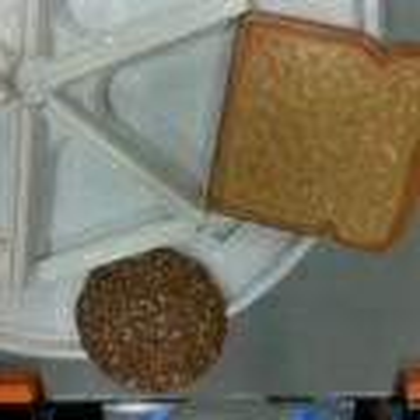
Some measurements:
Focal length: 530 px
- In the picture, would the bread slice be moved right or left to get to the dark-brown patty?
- left
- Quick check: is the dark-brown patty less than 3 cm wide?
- no
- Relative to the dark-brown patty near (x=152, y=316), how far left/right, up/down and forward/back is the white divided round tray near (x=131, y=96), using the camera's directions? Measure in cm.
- left 0.4 cm, up 9.8 cm and back 3.2 cm
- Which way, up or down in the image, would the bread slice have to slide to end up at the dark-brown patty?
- down
